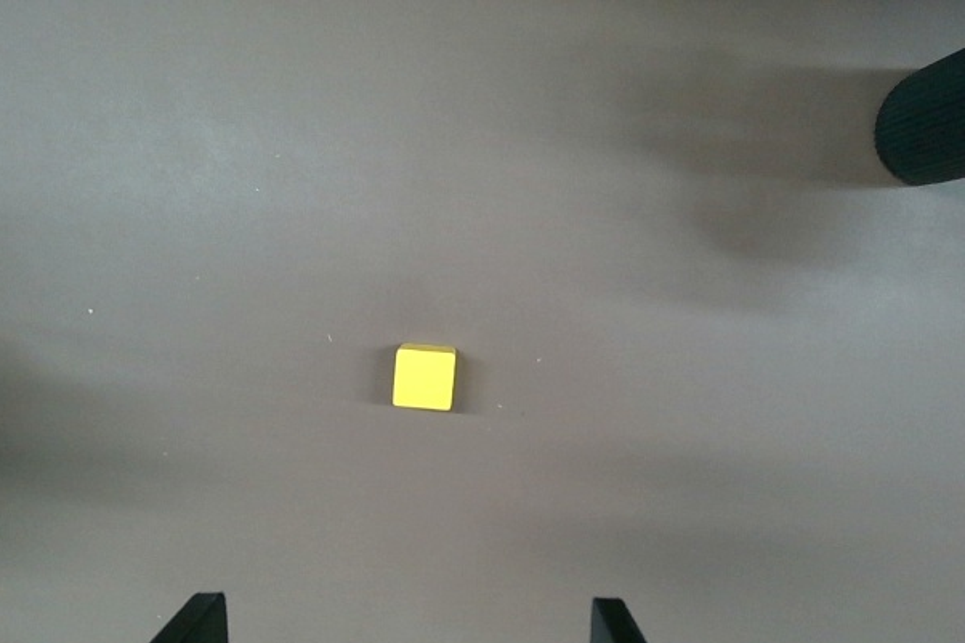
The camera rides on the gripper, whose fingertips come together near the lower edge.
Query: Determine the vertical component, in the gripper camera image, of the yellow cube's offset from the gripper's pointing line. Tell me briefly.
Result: Should be 3.4 centimetres up.
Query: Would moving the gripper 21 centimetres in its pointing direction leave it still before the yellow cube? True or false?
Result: True
